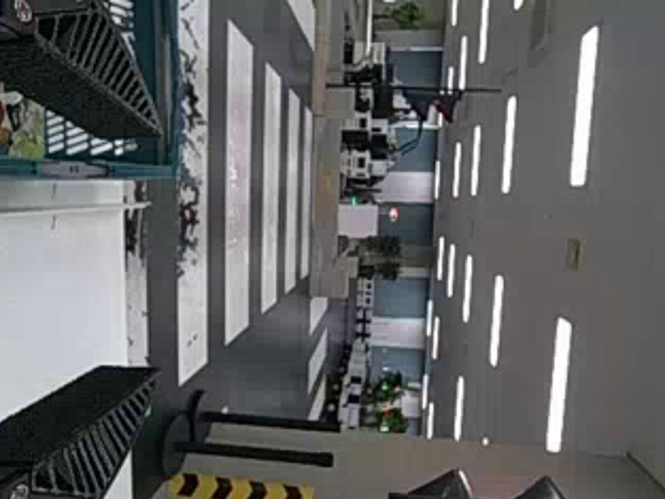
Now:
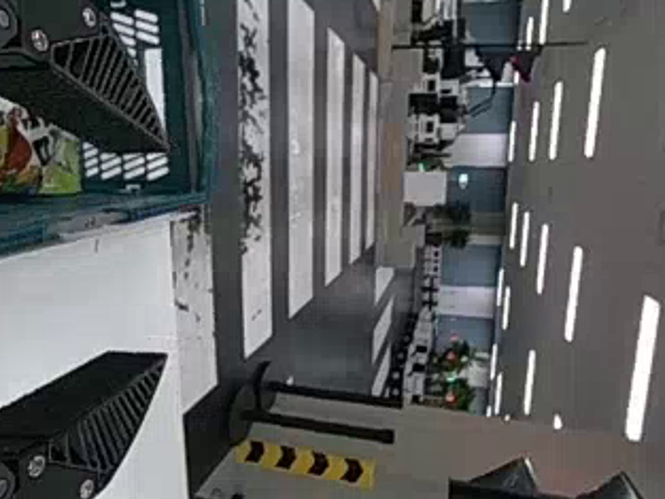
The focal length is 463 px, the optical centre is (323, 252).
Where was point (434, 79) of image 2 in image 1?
[365, 118]
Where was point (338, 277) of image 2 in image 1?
[274, 305]
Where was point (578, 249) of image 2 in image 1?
[499, 278]
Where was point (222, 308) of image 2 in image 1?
[156, 333]
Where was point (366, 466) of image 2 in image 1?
[305, 492]
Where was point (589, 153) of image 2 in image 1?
[506, 190]
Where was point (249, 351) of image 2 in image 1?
[184, 378]
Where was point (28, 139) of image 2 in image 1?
[2, 101]
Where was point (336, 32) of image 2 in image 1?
[273, 67]
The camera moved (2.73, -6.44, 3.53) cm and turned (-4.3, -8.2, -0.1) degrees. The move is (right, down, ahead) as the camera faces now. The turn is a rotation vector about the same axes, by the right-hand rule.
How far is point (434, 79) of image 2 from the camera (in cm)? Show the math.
Match in image 1: (365, 118)
Lens distortion: small
Corrected for the turn = (365, 118) rotated by (4.3, 8.2, 0.1) degrees = (435, 76)
Disparity in y = 76 - 79 = -3 px, too small to triangulate
Estimated depth ~ 863.8 cm
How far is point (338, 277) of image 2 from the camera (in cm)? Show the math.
Match in image 1: (274, 305)
Lens distortion: small
Corrected for the turn = (274, 305) rotated by (4.3, 8.2, 0.1) degrees = (341, 270)
Disparity in y = 270 - 277 = -7 px, too small to triangulate
Estimated depth ~ 471.4 cm
